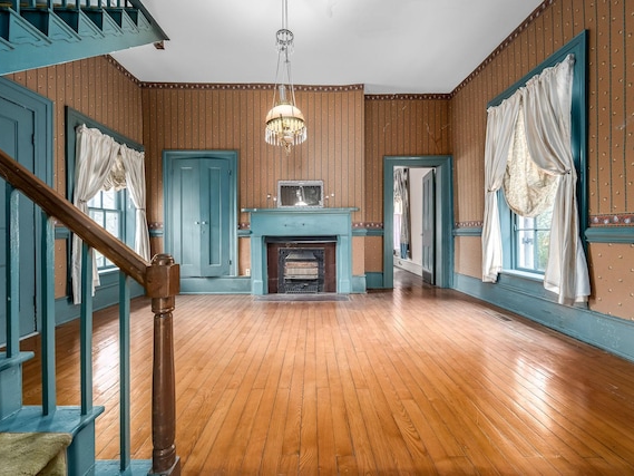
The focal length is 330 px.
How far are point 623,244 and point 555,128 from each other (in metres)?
1.24

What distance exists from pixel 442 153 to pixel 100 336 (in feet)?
18.4

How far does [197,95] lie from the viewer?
5407 millimetres

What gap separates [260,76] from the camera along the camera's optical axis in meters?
5.14

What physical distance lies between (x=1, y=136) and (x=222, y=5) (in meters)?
2.43

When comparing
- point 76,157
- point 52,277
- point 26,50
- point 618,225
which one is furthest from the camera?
point 76,157

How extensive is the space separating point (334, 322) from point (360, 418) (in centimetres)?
186

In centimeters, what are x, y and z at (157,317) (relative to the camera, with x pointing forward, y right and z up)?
(112, -54, -27)

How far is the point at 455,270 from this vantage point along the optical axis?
556 cm

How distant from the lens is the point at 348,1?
342cm

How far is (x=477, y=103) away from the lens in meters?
4.85

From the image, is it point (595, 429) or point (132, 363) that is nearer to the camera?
point (595, 429)

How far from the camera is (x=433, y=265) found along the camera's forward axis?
19.7 feet

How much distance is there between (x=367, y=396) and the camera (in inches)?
77.3

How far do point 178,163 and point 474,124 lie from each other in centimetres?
468

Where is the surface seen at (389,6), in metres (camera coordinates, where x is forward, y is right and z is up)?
(3.50, 0.78, 2.48)

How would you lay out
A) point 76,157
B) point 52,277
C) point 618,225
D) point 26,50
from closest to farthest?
point 52,277 < point 26,50 < point 618,225 < point 76,157

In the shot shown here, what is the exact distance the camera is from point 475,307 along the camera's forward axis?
4.26m

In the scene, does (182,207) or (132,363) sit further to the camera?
(182,207)

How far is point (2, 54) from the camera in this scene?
2.00 m

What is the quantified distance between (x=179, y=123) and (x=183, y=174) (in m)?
0.85

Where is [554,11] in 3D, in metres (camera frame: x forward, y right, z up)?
(3.29, 2.41, 2.29)

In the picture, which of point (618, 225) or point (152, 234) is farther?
point (152, 234)
